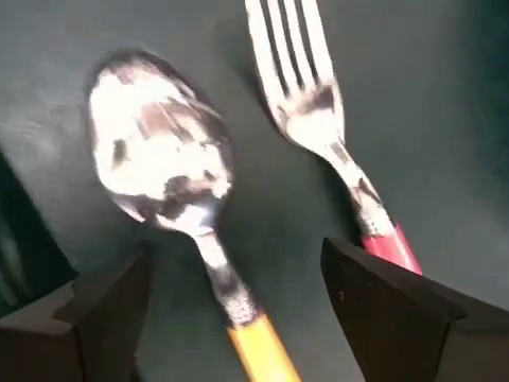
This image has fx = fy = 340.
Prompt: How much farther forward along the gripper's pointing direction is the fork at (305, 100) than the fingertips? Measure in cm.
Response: Looks like 2.8 cm.

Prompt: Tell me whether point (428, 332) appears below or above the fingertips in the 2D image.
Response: In the 2D image, point (428, 332) is below the fingertips.

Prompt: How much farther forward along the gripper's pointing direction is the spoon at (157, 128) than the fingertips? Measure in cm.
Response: Looks like 1.6 cm.

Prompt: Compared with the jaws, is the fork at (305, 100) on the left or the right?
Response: I'm going with right.

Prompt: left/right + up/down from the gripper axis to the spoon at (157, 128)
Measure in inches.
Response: Go 1.0 in left and 1.5 in up.

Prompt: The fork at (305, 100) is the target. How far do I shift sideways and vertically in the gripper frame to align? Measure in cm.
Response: Move 2.5 cm right and 4.5 cm up.

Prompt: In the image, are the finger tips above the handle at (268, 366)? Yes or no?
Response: Yes.

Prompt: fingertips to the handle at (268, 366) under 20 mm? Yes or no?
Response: No.

